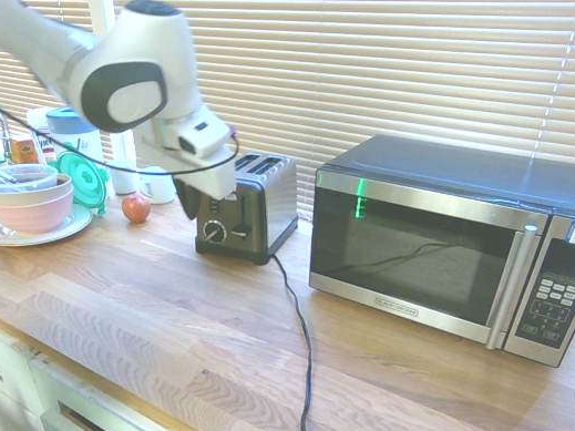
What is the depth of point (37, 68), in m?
0.553
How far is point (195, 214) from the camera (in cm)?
77.8
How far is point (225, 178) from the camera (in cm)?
64.7
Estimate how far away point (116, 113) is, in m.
0.522
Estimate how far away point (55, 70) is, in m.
0.532
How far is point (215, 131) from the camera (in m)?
0.618
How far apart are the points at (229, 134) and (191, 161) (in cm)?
7.6
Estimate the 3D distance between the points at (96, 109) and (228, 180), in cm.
20.7
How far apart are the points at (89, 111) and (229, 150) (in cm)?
19.9
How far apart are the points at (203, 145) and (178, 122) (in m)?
0.048
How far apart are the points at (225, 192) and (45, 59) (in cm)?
28.0
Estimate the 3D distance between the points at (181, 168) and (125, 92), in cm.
18.4
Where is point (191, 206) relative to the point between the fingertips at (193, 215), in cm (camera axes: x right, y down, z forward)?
0.2, -1.1, -3.5
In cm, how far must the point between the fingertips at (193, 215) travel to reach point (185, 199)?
4.4
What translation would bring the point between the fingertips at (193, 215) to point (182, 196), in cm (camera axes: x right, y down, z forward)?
-1.3, -2.8, -3.7
